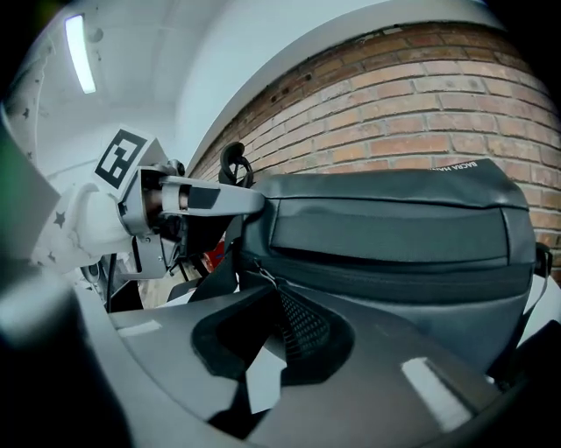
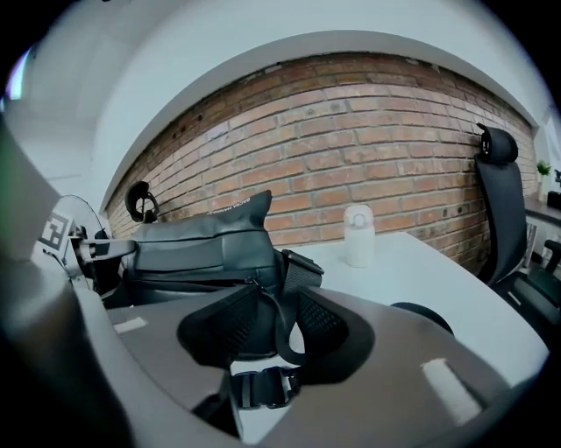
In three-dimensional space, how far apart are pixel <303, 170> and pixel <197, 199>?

That's roughly 0.466 metres.

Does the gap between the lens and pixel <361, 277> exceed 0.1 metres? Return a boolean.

True

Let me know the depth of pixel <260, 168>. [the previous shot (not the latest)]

Around 0.657 metres.

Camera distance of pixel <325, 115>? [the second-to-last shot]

Close to 0.367 metres.

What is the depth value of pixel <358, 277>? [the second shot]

Roughly 0.237 metres.

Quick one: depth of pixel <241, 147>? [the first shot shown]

It's 0.503 metres away.

